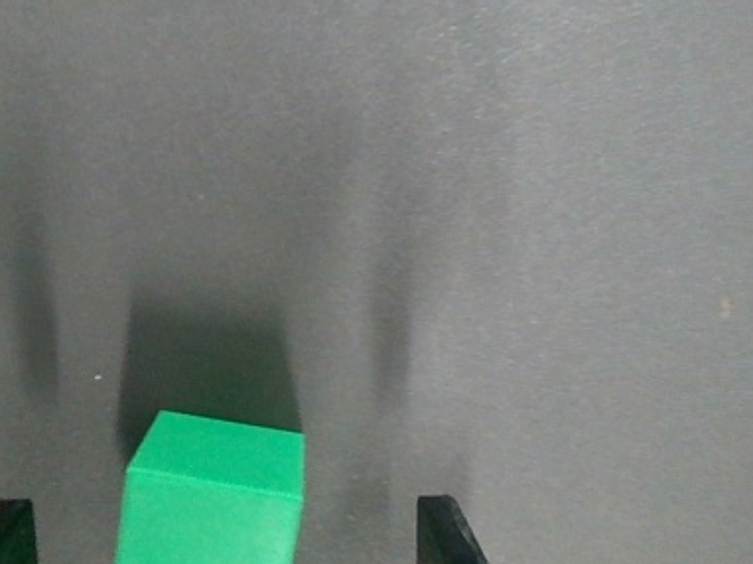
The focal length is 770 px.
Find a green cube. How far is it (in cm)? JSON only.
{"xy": [215, 488], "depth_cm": 14.8}
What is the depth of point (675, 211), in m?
0.168
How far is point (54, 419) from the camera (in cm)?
17.9
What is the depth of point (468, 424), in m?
0.176
